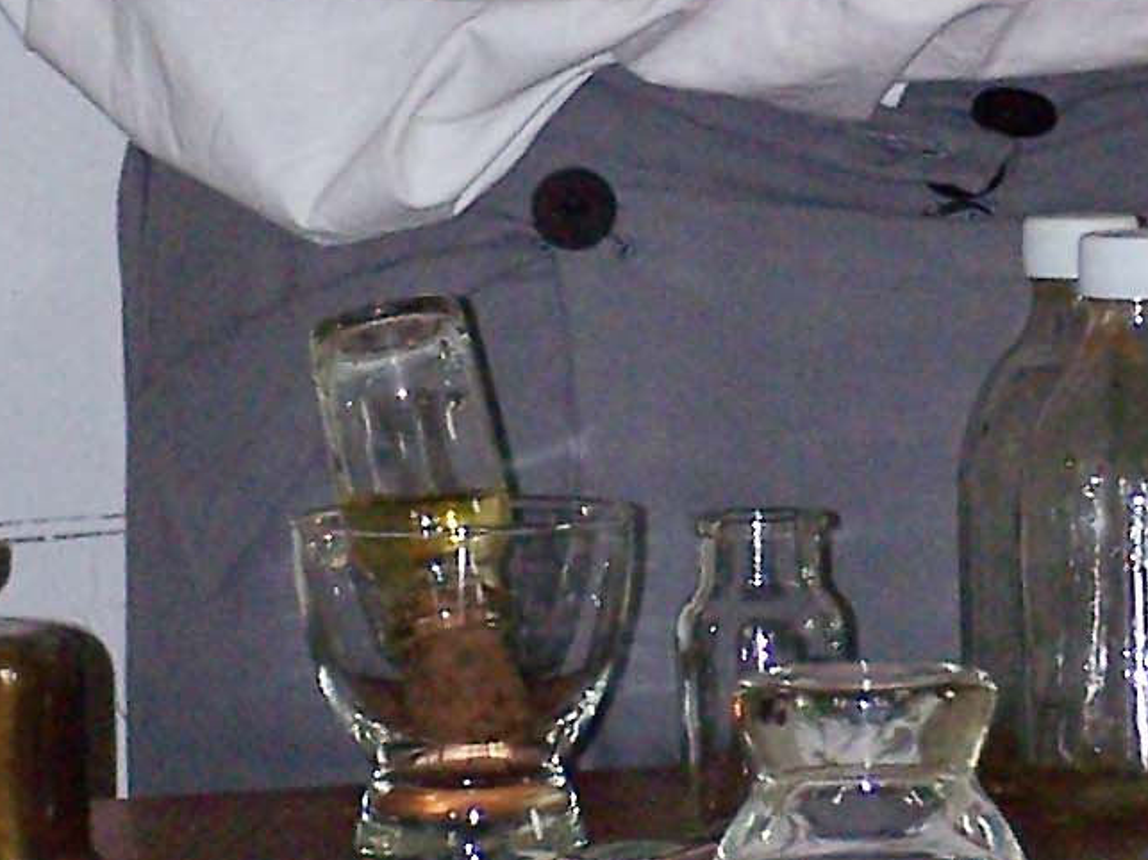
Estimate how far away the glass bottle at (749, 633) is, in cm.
345.9
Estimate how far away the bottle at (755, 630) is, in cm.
345.9
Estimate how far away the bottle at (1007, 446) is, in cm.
355.3
